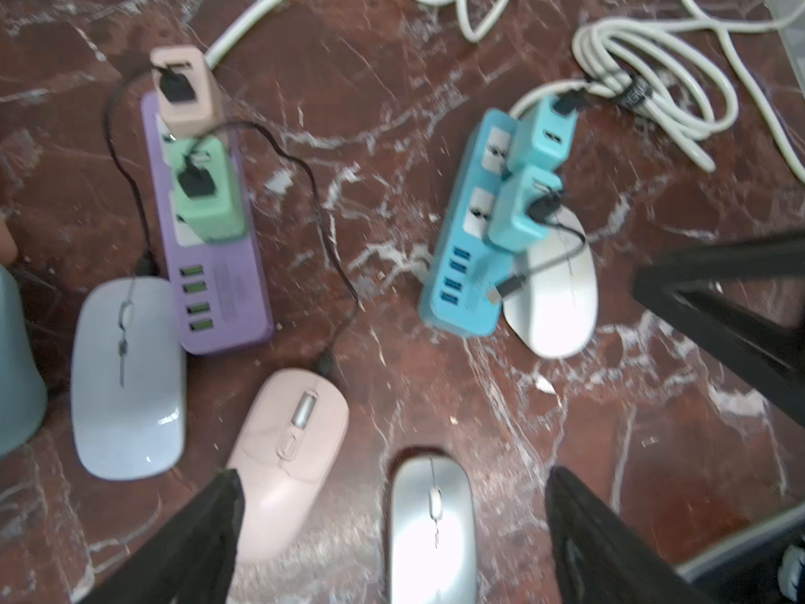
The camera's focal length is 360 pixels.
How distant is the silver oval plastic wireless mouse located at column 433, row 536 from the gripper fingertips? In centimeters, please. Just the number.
16.3
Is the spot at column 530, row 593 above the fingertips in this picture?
no
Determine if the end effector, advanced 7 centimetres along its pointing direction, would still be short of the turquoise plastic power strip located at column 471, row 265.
yes
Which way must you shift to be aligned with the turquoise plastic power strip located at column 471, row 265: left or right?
right
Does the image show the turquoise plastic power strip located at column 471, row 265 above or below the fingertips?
above
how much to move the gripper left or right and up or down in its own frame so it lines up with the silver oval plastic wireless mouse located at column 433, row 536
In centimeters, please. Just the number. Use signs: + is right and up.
[2.5, -14.5]
